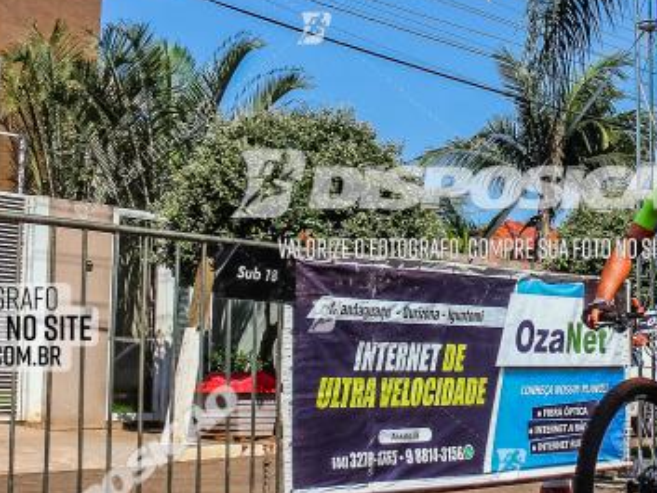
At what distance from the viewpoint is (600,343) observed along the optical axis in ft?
26.8

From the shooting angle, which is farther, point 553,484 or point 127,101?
point 127,101

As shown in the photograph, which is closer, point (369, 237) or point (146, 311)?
point (146, 311)

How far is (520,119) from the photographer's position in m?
30.2

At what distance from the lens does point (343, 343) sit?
6.70 meters

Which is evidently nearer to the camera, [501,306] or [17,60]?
[501,306]

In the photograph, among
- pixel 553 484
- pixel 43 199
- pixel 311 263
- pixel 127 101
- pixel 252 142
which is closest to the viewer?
pixel 311 263

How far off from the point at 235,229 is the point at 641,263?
12588mm

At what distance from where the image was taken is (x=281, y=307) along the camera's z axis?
6.58 m

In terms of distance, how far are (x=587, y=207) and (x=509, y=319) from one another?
3469cm

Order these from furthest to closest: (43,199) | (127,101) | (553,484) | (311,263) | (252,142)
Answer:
(127,101), (252,142), (43,199), (553,484), (311,263)

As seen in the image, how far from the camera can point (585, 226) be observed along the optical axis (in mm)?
42750

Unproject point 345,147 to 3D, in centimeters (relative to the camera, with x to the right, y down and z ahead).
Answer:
(34, -190, 2270)

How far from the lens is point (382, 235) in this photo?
21.8m

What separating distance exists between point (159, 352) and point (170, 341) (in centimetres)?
85

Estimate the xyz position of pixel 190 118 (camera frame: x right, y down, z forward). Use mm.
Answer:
(-3141, -2990, 27879)

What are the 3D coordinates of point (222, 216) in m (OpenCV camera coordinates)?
(-1.95, -0.56, 22.55)

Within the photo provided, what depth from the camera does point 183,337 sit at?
767 cm

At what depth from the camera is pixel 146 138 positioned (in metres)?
27.7

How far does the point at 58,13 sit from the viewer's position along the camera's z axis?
134ft

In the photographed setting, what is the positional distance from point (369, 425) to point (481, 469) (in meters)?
0.97

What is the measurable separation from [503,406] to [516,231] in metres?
37.6

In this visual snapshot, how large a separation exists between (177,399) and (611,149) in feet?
80.5
